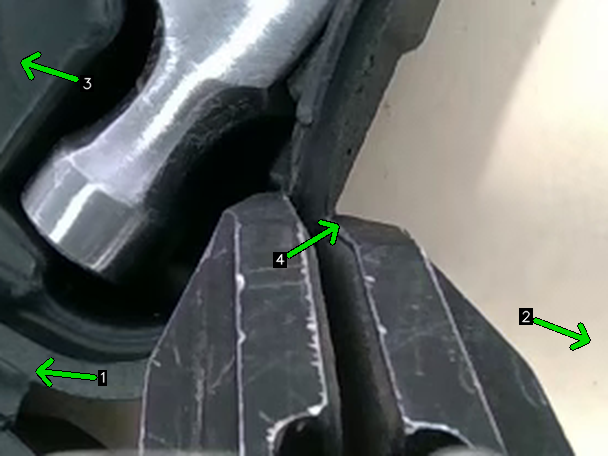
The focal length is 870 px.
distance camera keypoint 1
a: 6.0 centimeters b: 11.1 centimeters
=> b
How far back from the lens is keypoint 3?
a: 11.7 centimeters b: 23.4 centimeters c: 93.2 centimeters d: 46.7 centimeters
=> a
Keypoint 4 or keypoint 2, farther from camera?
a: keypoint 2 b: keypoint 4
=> a
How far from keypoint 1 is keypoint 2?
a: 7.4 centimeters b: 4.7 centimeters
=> a
